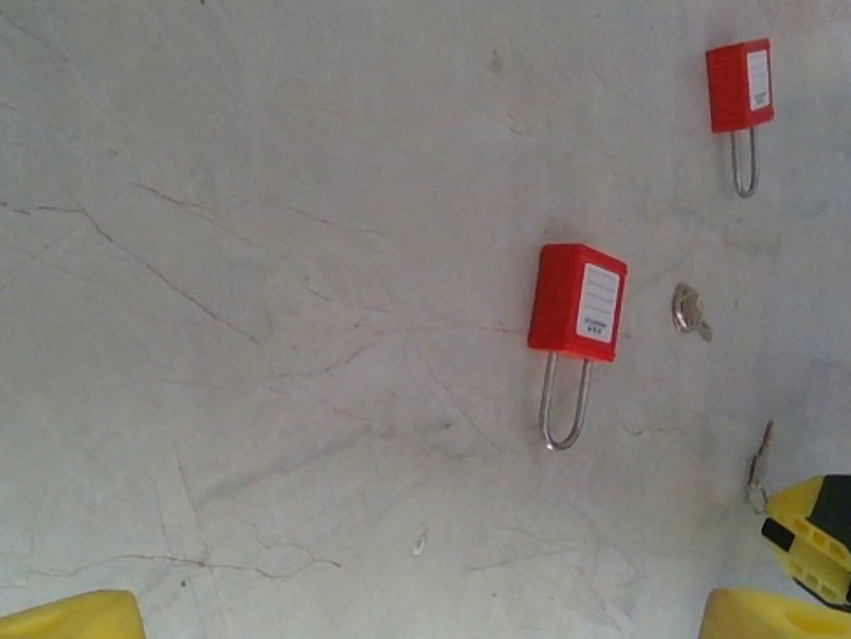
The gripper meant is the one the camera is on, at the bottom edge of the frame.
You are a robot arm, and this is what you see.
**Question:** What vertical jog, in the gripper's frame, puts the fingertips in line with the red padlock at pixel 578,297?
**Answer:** down 0.027 meters

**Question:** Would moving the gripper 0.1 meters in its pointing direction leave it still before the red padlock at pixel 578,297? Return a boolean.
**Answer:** true

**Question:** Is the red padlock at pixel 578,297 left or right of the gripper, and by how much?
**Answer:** right 0.067 meters

